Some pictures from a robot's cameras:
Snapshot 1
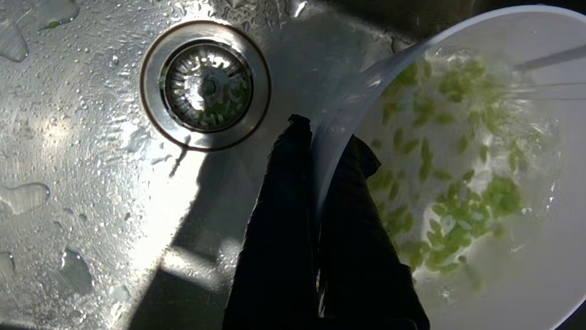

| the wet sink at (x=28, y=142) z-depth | 12 inches. |
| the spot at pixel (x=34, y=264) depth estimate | 13 inches. |
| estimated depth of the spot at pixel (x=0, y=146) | 12 inches. |
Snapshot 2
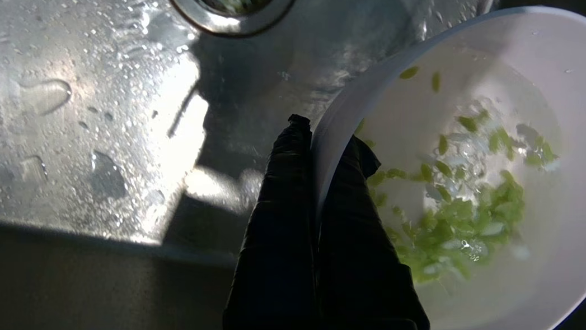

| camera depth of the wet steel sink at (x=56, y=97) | 12 inches. |
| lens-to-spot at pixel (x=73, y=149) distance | 13 inches. |
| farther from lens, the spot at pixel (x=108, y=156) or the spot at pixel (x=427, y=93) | The spot at pixel (x=108, y=156). |
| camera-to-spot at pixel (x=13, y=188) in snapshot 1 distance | 13 inches. |
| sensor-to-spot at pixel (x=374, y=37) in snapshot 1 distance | 14 inches. |
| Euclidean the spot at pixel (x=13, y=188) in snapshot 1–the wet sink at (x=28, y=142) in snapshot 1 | 2 inches. |
